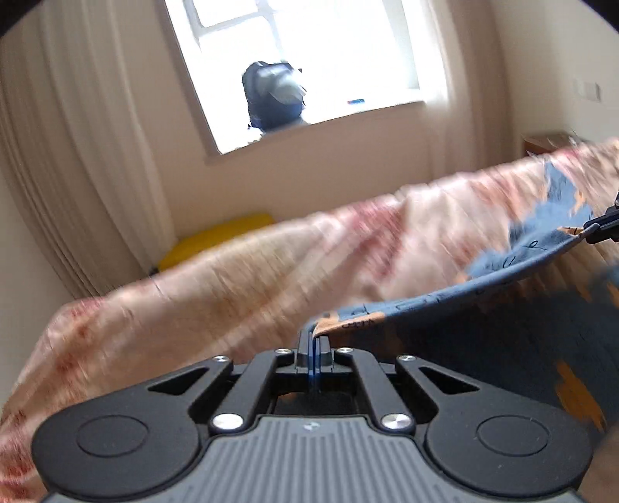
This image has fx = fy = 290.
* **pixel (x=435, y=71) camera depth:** 1.273 metres
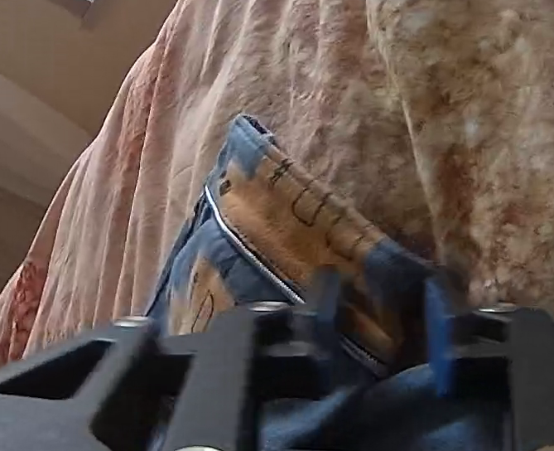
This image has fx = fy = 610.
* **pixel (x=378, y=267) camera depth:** 0.155 metres
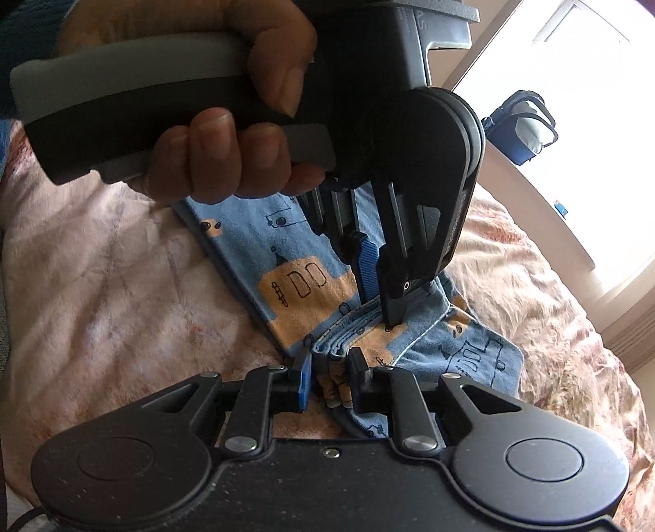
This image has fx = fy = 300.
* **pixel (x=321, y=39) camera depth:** 0.089 metres
